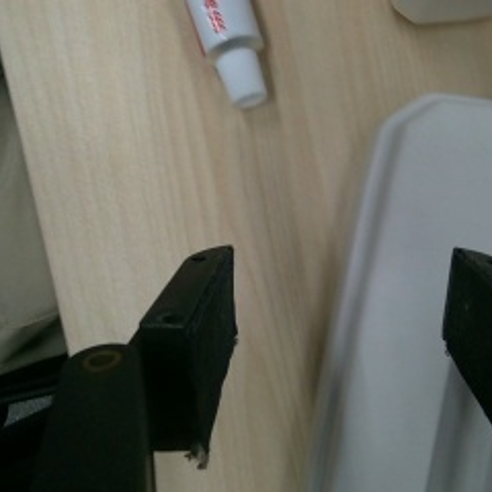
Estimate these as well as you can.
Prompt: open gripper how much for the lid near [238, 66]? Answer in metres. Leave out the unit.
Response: 0.013

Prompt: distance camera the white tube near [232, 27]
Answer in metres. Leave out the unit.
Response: 0.148

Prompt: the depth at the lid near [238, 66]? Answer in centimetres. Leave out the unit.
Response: 15.2

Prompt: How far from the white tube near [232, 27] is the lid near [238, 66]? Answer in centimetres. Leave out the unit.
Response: 1.2

